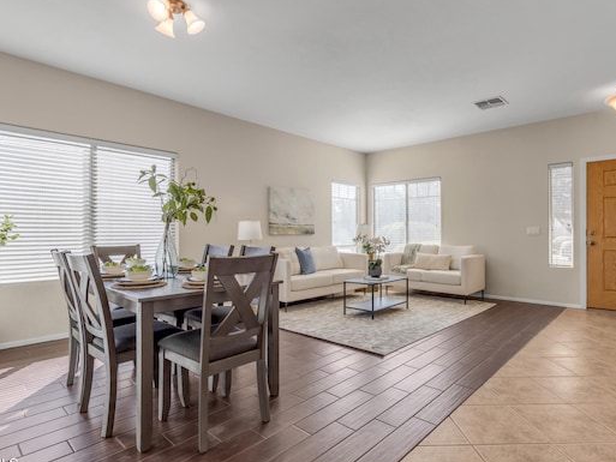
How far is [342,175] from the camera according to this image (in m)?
7.08

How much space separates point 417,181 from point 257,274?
5.42 meters

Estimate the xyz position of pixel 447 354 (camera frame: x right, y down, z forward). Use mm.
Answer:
(1237, 1095, 3233)

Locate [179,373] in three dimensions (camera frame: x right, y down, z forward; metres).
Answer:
(-0.84, 0.94, 2.45)

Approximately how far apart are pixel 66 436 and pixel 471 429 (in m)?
2.20

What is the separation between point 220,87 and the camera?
4.19m

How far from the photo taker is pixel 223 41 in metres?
3.18

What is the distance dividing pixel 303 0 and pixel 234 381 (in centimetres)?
280

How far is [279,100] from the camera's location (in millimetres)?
4573

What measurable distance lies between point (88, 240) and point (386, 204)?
5.21 meters

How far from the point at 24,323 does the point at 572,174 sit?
270 inches

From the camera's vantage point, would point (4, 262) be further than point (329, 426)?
Yes

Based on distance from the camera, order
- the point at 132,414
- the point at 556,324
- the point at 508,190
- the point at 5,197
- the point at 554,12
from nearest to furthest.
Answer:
1. the point at 132,414
2. the point at 554,12
3. the point at 5,197
4. the point at 556,324
5. the point at 508,190

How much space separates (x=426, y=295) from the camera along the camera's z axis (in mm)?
6080

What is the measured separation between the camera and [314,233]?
21.4ft

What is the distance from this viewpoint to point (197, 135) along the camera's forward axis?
193 inches

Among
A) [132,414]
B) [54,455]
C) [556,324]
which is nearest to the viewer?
[54,455]

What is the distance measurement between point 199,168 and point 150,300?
3.28 m

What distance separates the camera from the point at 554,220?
209 inches

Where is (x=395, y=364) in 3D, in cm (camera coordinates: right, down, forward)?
(72, 110, 302)

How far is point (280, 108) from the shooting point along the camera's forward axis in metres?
4.87

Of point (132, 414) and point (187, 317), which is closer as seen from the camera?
point (132, 414)

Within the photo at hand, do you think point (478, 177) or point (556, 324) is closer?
point (556, 324)
